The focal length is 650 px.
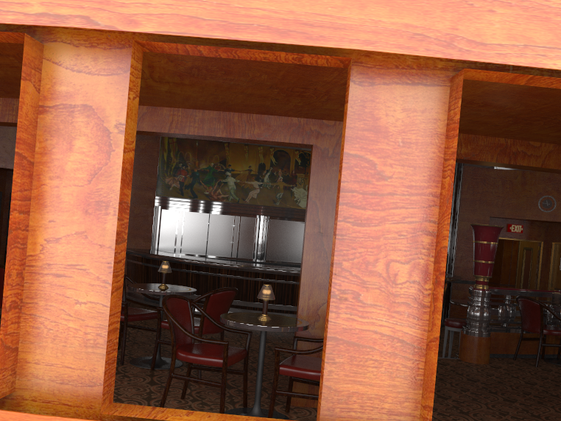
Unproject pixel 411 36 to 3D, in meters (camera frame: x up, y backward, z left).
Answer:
(0.64, -2.44, -0.48)

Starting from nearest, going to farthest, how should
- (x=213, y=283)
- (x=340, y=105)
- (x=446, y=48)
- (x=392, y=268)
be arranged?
1. (x=446, y=48)
2. (x=392, y=268)
3. (x=340, y=105)
4. (x=213, y=283)

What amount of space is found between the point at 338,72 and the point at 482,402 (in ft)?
11.8

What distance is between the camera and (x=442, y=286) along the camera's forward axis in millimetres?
2504

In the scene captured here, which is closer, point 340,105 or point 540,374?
point 340,105

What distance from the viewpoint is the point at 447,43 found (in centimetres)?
245

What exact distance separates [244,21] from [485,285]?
6.04 m

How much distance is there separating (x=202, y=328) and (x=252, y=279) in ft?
20.0

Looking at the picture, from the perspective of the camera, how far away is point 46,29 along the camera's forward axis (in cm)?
270

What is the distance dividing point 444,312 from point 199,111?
11.2 meters

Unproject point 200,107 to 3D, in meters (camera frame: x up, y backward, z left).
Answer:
(0.79, -5.06, 0.62)

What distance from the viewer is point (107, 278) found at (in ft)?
8.71

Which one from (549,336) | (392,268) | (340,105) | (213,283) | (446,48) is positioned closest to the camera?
(446,48)

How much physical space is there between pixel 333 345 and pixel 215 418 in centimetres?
55

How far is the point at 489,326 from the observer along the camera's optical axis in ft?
26.7

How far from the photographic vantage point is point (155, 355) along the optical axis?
5.82 m

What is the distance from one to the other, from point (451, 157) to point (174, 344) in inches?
109

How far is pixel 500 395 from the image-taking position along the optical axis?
6056mm

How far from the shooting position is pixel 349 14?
243 cm

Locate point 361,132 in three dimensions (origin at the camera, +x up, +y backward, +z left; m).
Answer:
(0.31, -2.65, -0.32)

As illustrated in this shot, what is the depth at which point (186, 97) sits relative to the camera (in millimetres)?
4681

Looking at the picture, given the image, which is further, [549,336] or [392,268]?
[549,336]

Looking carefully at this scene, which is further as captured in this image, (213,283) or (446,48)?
(213,283)
